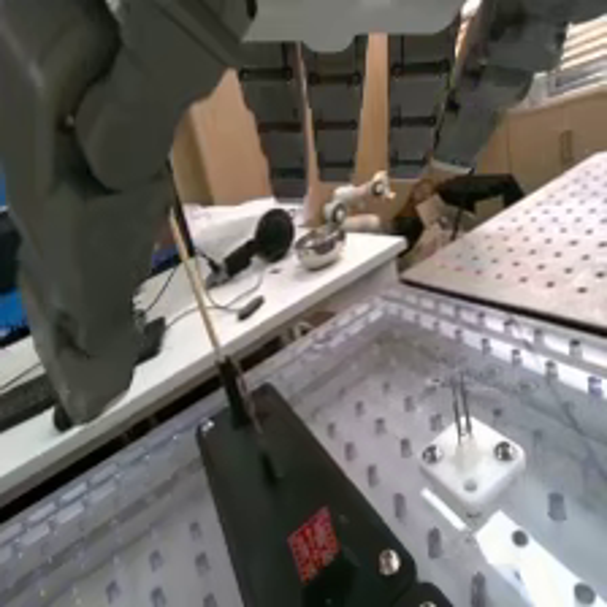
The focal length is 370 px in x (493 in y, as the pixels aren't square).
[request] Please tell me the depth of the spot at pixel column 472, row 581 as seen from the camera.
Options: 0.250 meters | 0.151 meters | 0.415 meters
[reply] 0.151 meters
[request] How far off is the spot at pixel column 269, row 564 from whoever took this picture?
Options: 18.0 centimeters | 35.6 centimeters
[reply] 18.0 centimeters
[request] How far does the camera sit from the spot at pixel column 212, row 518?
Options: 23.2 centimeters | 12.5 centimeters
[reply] 23.2 centimeters
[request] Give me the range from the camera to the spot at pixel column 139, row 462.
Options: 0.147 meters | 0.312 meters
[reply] 0.312 meters
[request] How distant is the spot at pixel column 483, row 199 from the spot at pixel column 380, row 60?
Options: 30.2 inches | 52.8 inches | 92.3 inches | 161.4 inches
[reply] 52.8 inches
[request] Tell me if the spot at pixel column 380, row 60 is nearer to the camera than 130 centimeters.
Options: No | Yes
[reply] No
